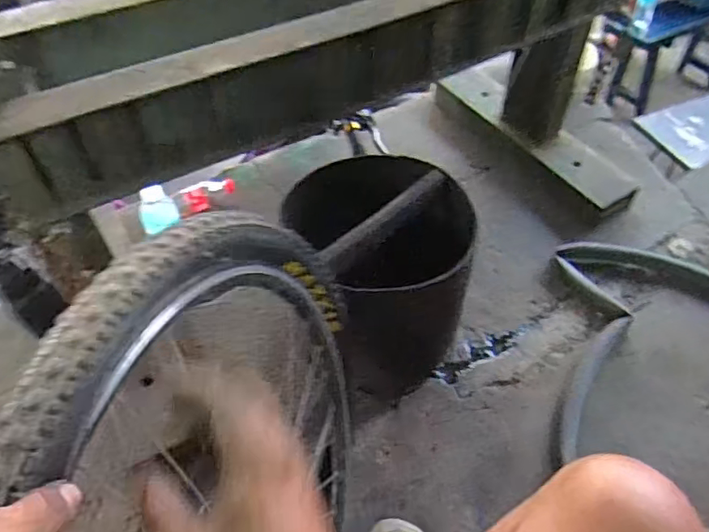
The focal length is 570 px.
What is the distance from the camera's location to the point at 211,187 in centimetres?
126.5

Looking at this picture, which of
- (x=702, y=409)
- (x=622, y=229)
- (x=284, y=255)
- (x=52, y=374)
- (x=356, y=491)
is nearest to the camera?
(x=52, y=374)

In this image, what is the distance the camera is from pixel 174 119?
71.3cm

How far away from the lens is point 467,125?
143.5cm

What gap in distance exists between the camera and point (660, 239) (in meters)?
1.210

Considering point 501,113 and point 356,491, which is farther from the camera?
point 501,113

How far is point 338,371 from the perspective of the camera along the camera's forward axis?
0.804m

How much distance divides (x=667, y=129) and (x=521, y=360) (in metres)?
1.354

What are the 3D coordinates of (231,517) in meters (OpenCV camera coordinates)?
(-0.062, 0.127, 0.293)

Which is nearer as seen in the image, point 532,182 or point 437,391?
point 437,391

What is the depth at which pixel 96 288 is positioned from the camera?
38.2cm

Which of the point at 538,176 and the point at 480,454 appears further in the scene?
the point at 538,176

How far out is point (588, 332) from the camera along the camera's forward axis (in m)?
1.061

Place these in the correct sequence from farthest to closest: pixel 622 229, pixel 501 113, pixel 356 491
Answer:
pixel 501 113 > pixel 622 229 > pixel 356 491

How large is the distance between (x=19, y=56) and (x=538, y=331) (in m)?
0.924

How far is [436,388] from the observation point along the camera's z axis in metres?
1.003

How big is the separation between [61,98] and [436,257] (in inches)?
20.23

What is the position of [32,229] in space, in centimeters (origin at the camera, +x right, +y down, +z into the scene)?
(-39.0, -4.5, 71.6)

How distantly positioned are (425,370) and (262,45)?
0.602 meters

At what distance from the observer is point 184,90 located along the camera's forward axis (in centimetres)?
69.3

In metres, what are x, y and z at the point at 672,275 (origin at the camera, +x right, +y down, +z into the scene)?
(0.604, 0.018, 1.061)

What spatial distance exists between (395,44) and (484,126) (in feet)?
2.170

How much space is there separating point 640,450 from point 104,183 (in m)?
0.894
